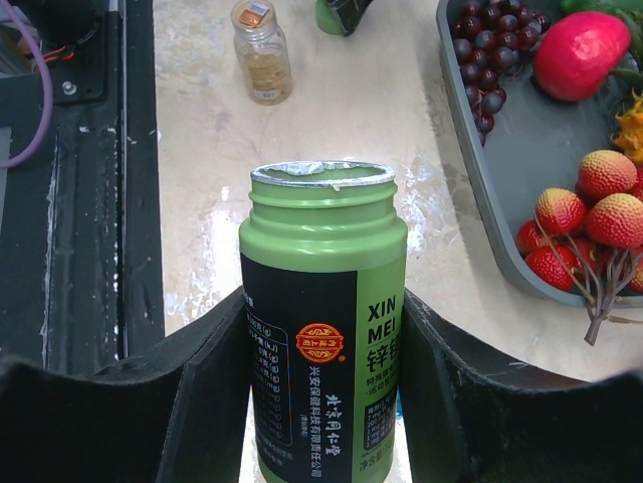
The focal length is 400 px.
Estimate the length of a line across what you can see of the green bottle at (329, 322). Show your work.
Actual span ≈ 4.3 cm
Opposite edges: (248, 322), (400, 322)
Span in pixels = 400 − 248 = 152 px
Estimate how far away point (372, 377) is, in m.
0.111
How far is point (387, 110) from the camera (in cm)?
42.3
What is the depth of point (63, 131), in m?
0.414
